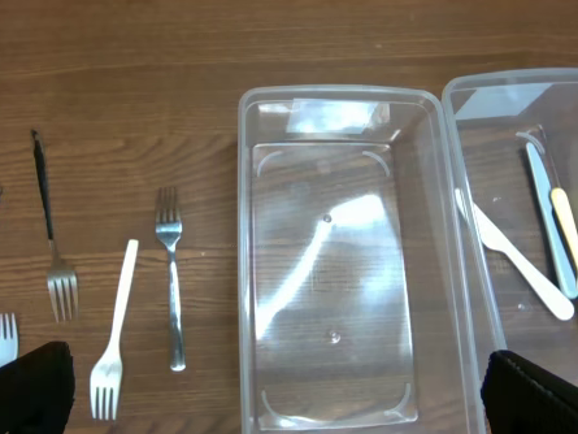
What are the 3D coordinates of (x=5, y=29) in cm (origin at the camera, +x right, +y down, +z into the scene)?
(-32.1, -21.3, 46.6)

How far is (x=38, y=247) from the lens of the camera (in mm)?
413

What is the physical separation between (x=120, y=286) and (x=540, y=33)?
590 millimetres

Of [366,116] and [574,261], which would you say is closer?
[366,116]

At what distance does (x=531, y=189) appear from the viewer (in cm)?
48.2

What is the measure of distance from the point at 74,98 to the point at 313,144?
267 mm

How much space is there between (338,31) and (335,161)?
168 mm

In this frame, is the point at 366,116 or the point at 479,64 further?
the point at 479,64

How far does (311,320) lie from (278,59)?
0.976 feet

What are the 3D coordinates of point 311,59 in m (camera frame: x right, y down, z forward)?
(0.026, -0.186, 0.495)

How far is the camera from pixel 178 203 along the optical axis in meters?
0.438

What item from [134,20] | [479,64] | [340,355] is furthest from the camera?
[479,64]

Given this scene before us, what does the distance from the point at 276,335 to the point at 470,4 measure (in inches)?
18.76

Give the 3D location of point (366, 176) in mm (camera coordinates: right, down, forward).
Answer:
(86, -45, 467)

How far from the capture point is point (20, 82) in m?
0.452

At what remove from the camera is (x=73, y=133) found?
0.445m

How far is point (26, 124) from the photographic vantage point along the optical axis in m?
0.442

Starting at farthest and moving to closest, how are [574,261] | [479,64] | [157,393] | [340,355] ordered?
[479,64] → [574,261] → [340,355] → [157,393]

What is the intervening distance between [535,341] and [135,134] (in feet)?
1.565

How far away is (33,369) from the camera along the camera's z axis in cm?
7.9

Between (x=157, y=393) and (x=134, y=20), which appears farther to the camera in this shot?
(x=134, y=20)

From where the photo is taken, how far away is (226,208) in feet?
1.452

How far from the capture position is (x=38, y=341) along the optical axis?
393mm
